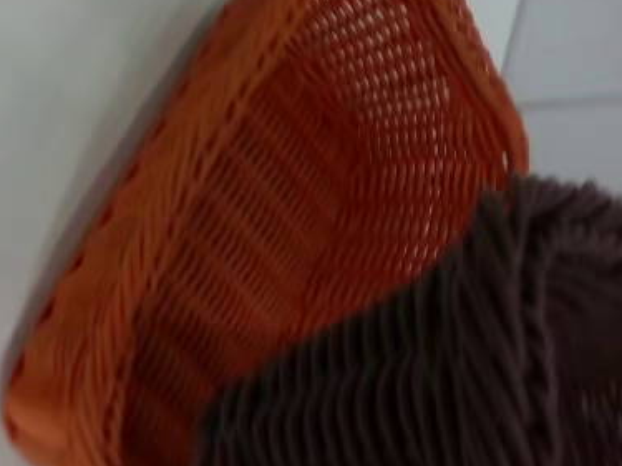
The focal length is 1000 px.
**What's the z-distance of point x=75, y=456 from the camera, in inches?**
The camera is separated from point x=75, y=456 by 12.0 in.

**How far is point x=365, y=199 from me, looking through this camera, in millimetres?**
The distance from the camera to point x=365, y=199 is 555 mm.

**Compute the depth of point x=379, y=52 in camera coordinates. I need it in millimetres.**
Along the camera's viewing axis, point x=379, y=52 is 524 mm out.

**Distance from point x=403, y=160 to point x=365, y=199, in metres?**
The distance from point x=365, y=199 to point x=403, y=160 is 0.030 m.

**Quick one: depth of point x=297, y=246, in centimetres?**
The distance from the camera to point x=297, y=246 is 51.9 cm.

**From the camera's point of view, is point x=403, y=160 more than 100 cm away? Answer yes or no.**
no

